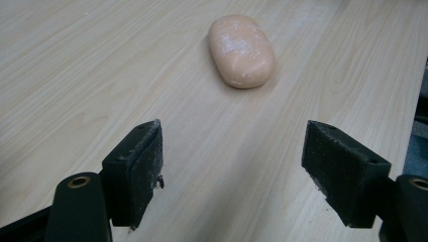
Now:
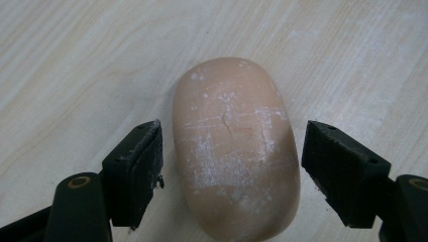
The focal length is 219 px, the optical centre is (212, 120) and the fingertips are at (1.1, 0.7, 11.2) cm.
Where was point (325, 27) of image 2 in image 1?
[280, 13]
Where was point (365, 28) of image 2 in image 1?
[300, 12]
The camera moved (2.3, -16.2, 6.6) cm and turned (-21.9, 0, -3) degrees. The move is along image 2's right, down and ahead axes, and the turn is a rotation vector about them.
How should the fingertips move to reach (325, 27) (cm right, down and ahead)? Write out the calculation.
In image 1: (280, 13)
Lens distortion: small
Corrected for the turn = (280, 13) rotated by (21.9, 0, 3) degrees = (313, -117)
Disparity in y = -117 − 27 = -144 px
Pixels from centre = -117 − 120 = -237 px
Depth = (focal length × move down − pixels from centre × move ahead) / disparity = (219 × (-16.2) − (-237) × 6.6) / (-144) = (-3547.8 − (-1564.2)) / (-144) = -1983.6 / (-144) = 13.8 cm
Right of the camera = (x − centre x) × depth / focal length = (325 − 212) × 13.8 / 219 = 7.1 cm
Down from the camera = (y − centre y) × depth / focal length = (27 − 120) × 13.8 / 219 = -5.9 cm
Offset = (right, down, depth) − fingertips = (7.1, -5.9, 13.8) − (1.1, 0.7, 11.2) = (6.0, -6.6, 2.6) cm
If I closed now, would that point be between the fingertips? no
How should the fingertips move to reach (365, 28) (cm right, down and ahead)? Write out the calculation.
In image 1: (300, 12)
Lens distortion: small
Corrected for the turn = (300, 12) rotated by (21.9, 0, 3) degrees = (340, -117)
Disparity in y = -117 − 28 = -145 px
Pixels from centre = -117 − 120 = -237 px
Depth = (focal length × move down − pixels from centre × move ahead) / disparity = (219 × (-16.2) − (-237) × 6.6) / (-145) = (-3547.8 − (-1564.2)) / (-145) = -1983.6 / (-145) = 13.7 cm
Right of the camera = (x − centre x) × depth / focal length = (365 − 212) × 13.7 / 219 = 9.6 cm
Down from the camera = (y − centre y) × depth / focal length = (28 − 120) × 13.7 / 219 = -5.8 cm
Offset = (right, down, depth) − fingertips = (9.6, -5.8, 13.7) − (1.1, 0.7, 11.2) = (8.5, -6.5, 2.5) cm
If I closed now, would that point be between the fingertips? no
